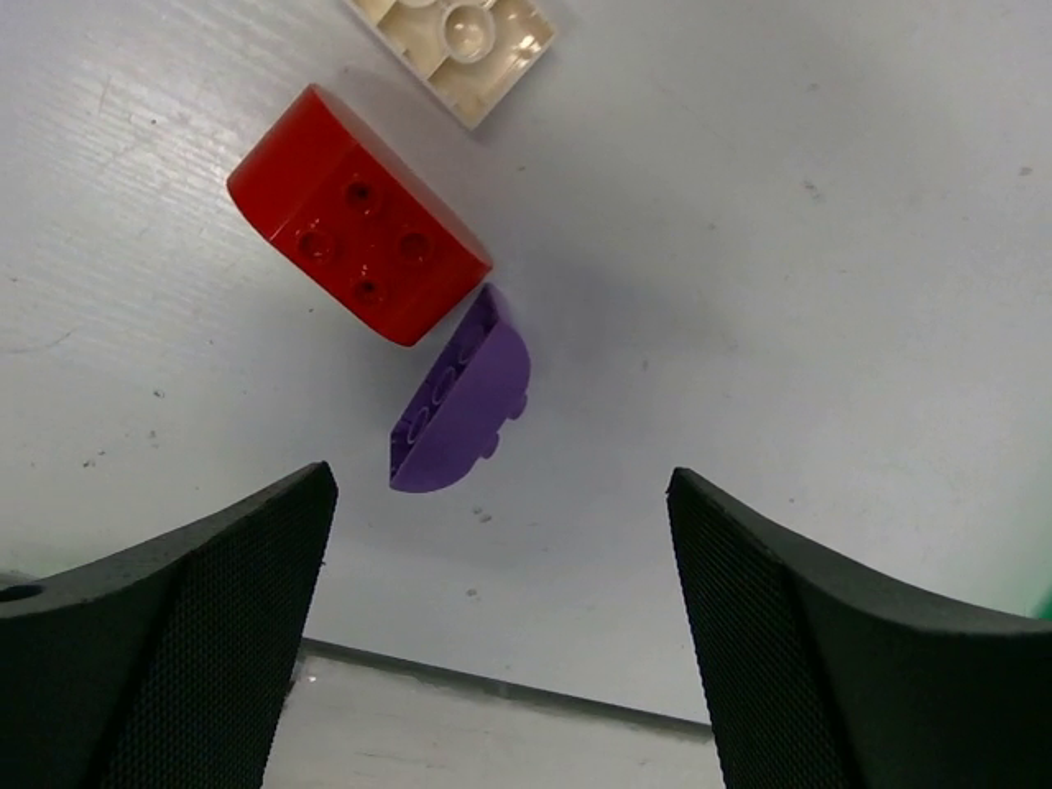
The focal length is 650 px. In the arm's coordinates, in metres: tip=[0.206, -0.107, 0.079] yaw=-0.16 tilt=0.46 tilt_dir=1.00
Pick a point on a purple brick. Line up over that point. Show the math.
Purple brick: pixel (461, 395)
Going straight down, the gripper lands at: (477, 399)
Offset right in the image ≈ -0.004 m
Offset up in the image ≈ 0.001 m
Image right, in the arm's axes = (cos(yaw), sin(yaw)) = (cos(-0.16), sin(-0.16)) = (0.987, -0.159)
Image up, in the arm's axes = (-sin(yaw), cos(yaw)) = (0.159, 0.987)
Move = offset right * image right + offset up * image up = -0.004 * (0.987, -0.159) + 0.001 * (0.159, 0.987) = (-0.004, 0.002) m
New position = tip + move = (0.206, -0.107) + (-0.004, 0.002) = (0.202, -0.105) m
Length of the move = sqrt((-0.004)^2 + 0.002^2) = 0.004 m
Lined up before the move (within 0.02 m)? 0.004 < 0.02, so yes
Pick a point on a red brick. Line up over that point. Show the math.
Red brick: pixel (357, 239)
Going straight down, the gripper lands at: (477, 399)
Offset right in the image ≈ -0.028 m
Offset up in the image ≈ 0.048 m
Image right, in the arm's axes = (cos(yaw), sin(yaw)) = (cos(-0.16), sin(-0.16)) = (0.987, -0.159)
Image up, in the arm's axes = (-sin(yaw), cos(yaw)) = (0.159, 0.987)
Move = offset right * image right + offset up * image up = -0.028 * (0.987, -0.159) + 0.048 * (0.159, 0.987) = (-0.020, 0.052) m
New position = tip + move = (0.206, -0.107) + (-0.020, 0.052) = (0.186, -0.055) m
Length of the move = sqrt((-0.020)^2 + 0.052^2) = 0.056 m
Lined up before the move (within 0.02 m)? 0.056 >= 0.02, so no
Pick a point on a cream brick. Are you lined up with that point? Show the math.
Cream brick: pixel (461, 36)
Going straight down, the gripper lands at: (477, 399)
Offset right in the image ≈ -0.001 m
Offset up in the image ≈ 0.091 m
Image right, in the arm's axes = (cos(yaw), sin(yaw)) = (cos(-0.16), sin(-0.16)) = (0.987, -0.159)
Image up, in the arm's axes = (-sin(yaw), cos(yaw)) = (0.159, 0.987)
Move = offset right * image right + offset up * image up = -0.001 * (0.987, -0.159) + 0.091 * (0.159, 0.987) = (0.013, 0.090) m
New position = tip + move = (0.206, -0.107) + (0.013, 0.090) = (0.219, -0.017) m
Length of the move = sqrt(0.013^2 + 0.090^2) = 0.091 m
Lined up (within 0.02 m)? 0.091 >= 0.02, so no
